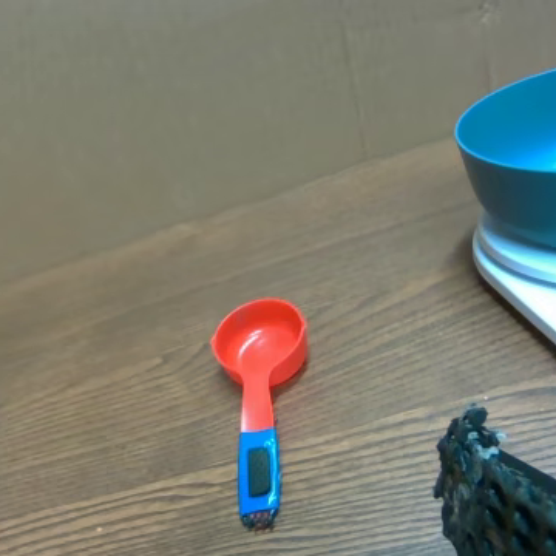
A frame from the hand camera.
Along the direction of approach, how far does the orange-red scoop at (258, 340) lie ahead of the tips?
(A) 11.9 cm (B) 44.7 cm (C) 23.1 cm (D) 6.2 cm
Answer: (C)
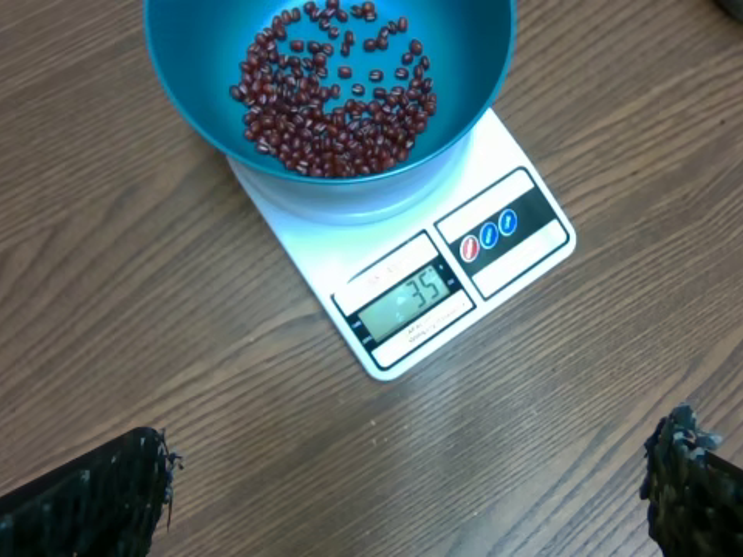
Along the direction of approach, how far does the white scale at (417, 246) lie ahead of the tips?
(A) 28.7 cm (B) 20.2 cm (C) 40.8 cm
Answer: (B)
